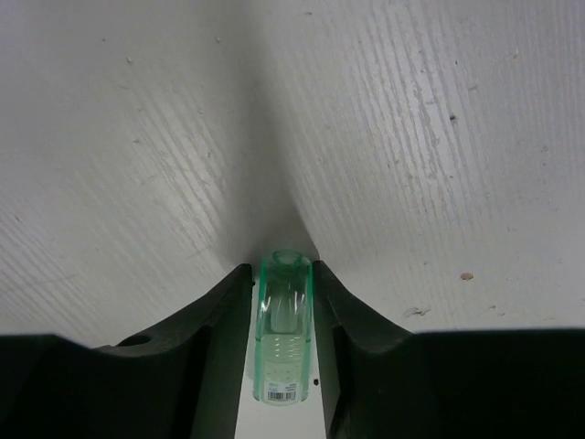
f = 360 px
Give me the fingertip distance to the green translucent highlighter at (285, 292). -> 1.3cm
